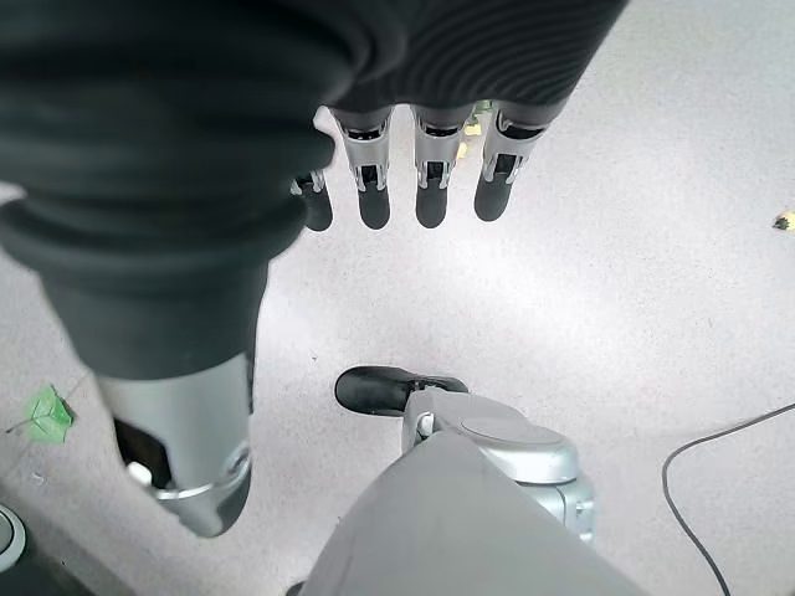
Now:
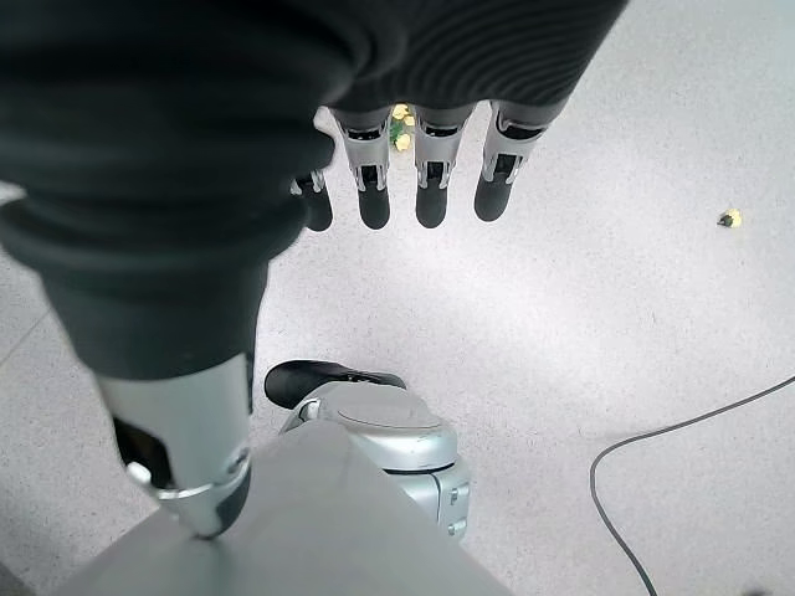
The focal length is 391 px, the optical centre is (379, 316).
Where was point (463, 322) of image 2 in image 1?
[521, 328]
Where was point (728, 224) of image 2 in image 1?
[784, 227]
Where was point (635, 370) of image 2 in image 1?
[691, 374]
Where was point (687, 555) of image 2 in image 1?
[740, 552]
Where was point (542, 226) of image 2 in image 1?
[597, 232]
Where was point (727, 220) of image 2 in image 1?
[782, 223]
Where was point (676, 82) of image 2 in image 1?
[731, 83]
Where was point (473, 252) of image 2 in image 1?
[529, 260]
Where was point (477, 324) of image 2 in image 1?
[534, 331]
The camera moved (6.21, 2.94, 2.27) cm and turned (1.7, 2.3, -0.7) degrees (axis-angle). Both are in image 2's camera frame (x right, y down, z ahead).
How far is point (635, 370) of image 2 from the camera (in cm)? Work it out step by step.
Match in image 1: (691, 374)
Lens distortion: small
Without the rotation = (691, 374) rotated by (-1.7, -2.3, 0.7) degrees = (667, 388)
Parallax in x = 667 − 635 = 32 px
Pixels from centre = 667 − 379 = 288 px
Depth = (focal length × move right − pixels from centre × move ahead) / parallax = (391 × 6.21 − 288 × 2.27) / 32 = (2428.11 − 653.76) / 32 = 1774.35 / 32 = 55.4 cm
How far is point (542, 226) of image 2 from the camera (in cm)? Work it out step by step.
Match in image 1: (597, 232)
Lens distortion: small
Without the rotation = (597, 232) rotated by (-1.7, -2.3, 0.7) degrees = (577, 248)
Parallax in x = 577 − 542 = 35 px
Pixels from centre = 577 − 379 = 198 px
Depth = (focal length × move right − pixels from centre × move ahead) / parallax = (391 × 6.21 − 198 × 2.27) / 35 = (2428.11 − 449.46) / 35 = 1978.65 / 35 = 56.5 cm
